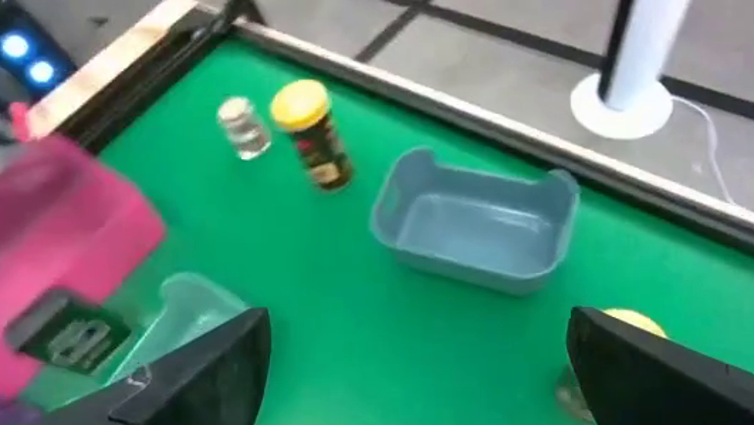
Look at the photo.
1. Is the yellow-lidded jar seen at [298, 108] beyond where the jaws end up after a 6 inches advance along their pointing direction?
Yes.
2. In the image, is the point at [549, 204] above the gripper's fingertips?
Yes.
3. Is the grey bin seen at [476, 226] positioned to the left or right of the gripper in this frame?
Right.
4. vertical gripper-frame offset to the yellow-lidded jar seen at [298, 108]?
1.3 inches up.
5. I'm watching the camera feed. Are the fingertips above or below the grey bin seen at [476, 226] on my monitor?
Below.
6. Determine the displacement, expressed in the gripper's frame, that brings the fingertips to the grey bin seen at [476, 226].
2.8 inches right, 2.8 inches down and 12.5 inches forward.
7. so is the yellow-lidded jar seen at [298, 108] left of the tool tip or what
Yes.
